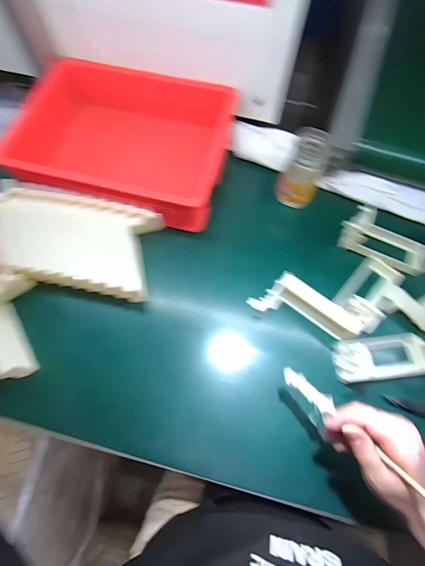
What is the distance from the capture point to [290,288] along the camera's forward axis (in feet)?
1.45

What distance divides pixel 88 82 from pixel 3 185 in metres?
0.24

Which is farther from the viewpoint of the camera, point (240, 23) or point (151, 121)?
point (151, 121)

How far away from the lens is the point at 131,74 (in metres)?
0.55

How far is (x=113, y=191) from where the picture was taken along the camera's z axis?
489 millimetres

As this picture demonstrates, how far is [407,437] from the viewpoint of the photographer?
0.28 meters

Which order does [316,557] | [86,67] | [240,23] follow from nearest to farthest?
1. [316,557]
2. [240,23]
3. [86,67]

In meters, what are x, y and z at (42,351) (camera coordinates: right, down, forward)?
(-0.261, 0.105, 0.461)

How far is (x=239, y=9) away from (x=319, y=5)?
73.29 inches

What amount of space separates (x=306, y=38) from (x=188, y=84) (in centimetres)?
184.1

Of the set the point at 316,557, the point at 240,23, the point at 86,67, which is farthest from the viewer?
the point at 86,67

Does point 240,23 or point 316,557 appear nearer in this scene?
point 316,557

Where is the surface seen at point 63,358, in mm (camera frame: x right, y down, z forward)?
(-238, 122, 479)

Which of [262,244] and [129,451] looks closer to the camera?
[129,451]

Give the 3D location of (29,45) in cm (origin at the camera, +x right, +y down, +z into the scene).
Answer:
(-31.4, -40.8, 51.3)

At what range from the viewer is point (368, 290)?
0.48m

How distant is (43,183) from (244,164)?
35.3cm

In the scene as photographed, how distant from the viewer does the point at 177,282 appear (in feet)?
1.92

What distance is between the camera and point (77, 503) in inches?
26.22

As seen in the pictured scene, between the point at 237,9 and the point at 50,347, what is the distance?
58.7 cm

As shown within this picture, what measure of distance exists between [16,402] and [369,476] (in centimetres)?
44.2

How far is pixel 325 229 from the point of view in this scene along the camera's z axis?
0.53 meters

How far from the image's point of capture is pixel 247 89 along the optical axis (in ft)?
1.74
